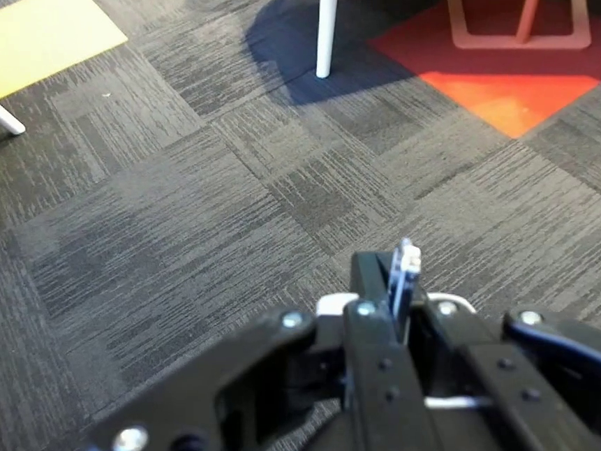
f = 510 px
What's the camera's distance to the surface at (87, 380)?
~109.7 cm.
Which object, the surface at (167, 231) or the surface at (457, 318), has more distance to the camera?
The surface at (167, 231).
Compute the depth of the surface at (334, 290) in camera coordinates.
~118.6 cm.
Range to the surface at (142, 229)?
~133.7 cm.
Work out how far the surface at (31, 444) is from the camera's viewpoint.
~102.5 cm.
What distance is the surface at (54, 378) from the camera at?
~110.6 cm.
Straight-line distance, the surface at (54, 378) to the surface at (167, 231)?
~43.7 cm.
